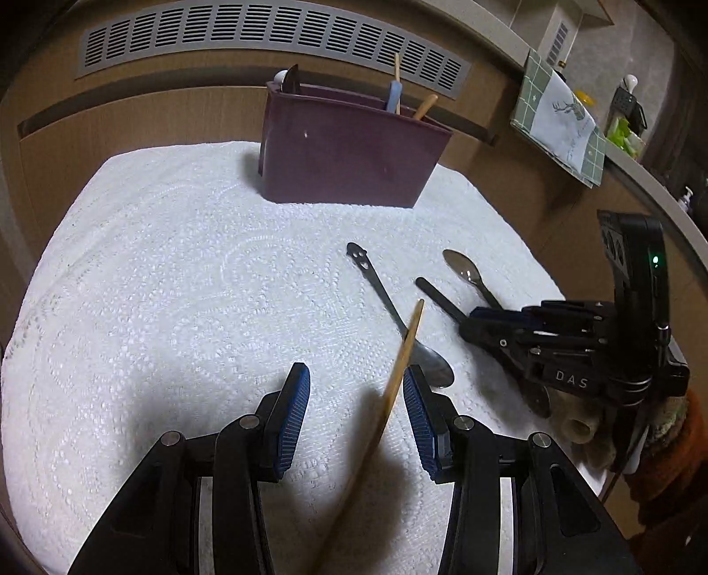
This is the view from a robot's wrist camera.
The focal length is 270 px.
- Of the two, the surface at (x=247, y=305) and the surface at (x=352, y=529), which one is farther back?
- The surface at (x=247, y=305) is deeper.
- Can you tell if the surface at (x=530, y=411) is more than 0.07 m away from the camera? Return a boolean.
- true
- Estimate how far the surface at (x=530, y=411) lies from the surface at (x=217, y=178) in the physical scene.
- About 0.364 m.
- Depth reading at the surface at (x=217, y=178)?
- 0.241 m from the camera.
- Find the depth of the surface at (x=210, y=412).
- Maybe 0.114 m.
